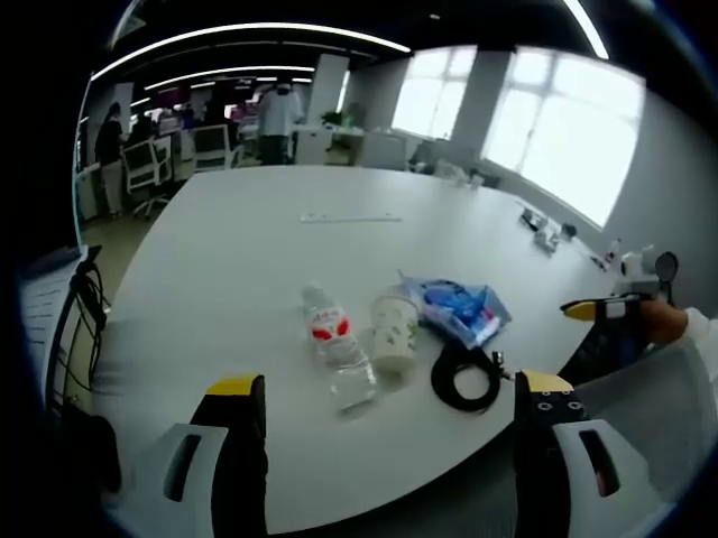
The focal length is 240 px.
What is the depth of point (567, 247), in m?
1.02
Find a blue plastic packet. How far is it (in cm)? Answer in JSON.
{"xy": [469, 313], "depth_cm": 34.7}
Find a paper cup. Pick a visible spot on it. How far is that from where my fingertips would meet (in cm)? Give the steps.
Where the fingertips would meet: pixel (377, 366), depth ≈ 12.4 cm
Paper cup: pixel (395, 314), depth ≈ 29.1 cm
Ahead = object depth − fingertip depth = 29.1 − 12.4 = 16.7 cm
Right of the fingertips ≈ 1.9 cm
Down from the fingertips ≈ -0.2 cm
Total distance = √(ahead² + right² + down²) = √(16.7² + 1.9² + (-0.2)²) = 16.8 cm
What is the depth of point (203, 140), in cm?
161.2
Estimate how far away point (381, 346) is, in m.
0.27
